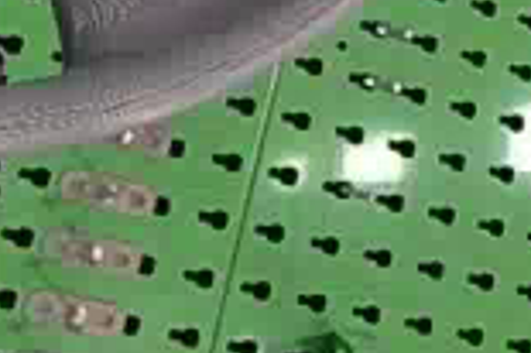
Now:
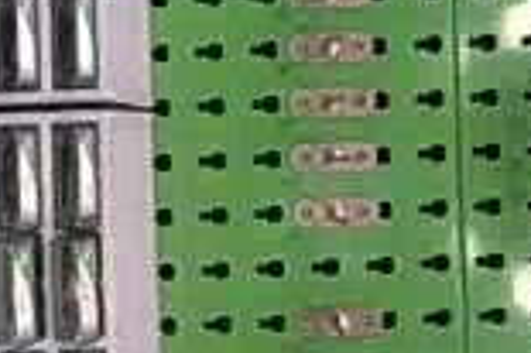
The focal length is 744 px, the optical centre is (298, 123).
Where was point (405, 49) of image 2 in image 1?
[173, 276]
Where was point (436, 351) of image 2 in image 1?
out of view
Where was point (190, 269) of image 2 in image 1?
out of view
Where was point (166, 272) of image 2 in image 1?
out of view
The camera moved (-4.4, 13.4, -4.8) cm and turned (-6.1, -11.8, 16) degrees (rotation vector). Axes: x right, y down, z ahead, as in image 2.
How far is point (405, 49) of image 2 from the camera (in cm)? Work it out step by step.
In image 1: (173, 276)
Lens distortion: small
With the camera's turn undone = (173, 276) rotated by (6.1, 11.8, -16) degrees = (361, 201)
Shift in y = 201 - 49 = 152 px
Pixels from centre = 201 - 123 = 78 px
Depth = (focal length · move down - pixels from centre · move ahead) / shift = (744 · 13.4 - 78 · (-4.8)) / 152 = (9969.6 - (-374.4)) / 152 = 10344 / 152 = 68.1 cm
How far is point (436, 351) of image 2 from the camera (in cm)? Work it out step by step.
In image 1: out of view, so can't triangulate
Depth ≈ 66.9 cm
